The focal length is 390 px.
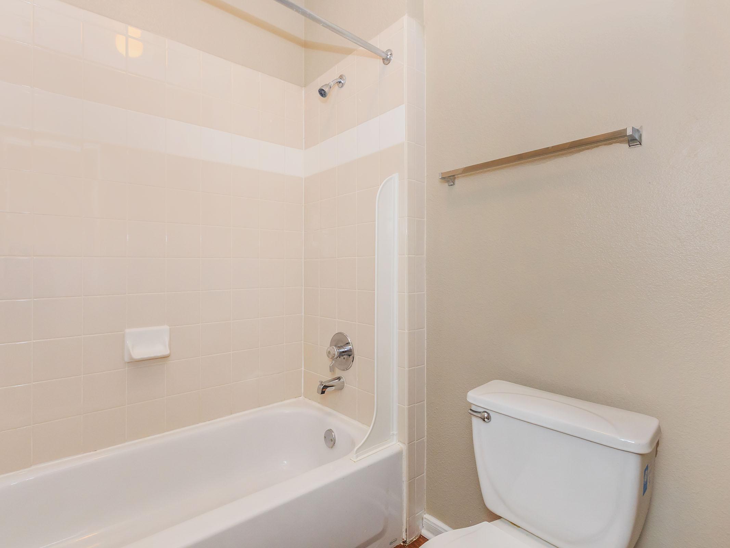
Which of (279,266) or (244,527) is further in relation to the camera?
(279,266)

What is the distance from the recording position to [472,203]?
1.47m

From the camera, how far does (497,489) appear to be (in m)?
1.18

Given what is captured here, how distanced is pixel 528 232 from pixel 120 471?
1.75m

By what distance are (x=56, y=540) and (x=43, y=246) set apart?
40.9 inches

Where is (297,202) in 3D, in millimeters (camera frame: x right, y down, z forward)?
(-363, -382, 2062)

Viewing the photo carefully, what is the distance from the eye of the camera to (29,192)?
1330 millimetres

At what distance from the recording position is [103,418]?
1.48 m

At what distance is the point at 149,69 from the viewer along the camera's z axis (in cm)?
158

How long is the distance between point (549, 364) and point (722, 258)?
20.7 inches

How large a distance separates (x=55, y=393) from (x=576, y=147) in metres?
1.95

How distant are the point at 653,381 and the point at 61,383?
1928 millimetres

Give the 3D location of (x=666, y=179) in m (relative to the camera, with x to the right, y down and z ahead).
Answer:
(0.79, -0.25, 1.03)

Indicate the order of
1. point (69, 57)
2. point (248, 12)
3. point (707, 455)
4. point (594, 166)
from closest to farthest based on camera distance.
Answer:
point (707, 455), point (594, 166), point (69, 57), point (248, 12)

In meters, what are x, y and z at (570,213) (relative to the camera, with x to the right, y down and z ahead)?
(0.63, -0.19, 1.21)

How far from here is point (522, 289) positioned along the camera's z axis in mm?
1326

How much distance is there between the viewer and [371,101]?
5.59ft

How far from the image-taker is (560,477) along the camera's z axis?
1042 mm

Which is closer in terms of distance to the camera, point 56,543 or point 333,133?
point 56,543

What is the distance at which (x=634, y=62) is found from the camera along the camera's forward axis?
3.58ft

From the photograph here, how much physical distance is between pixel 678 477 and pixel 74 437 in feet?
6.39

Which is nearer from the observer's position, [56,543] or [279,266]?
[56,543]

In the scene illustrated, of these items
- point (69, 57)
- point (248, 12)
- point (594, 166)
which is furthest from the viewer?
point (248, 12)
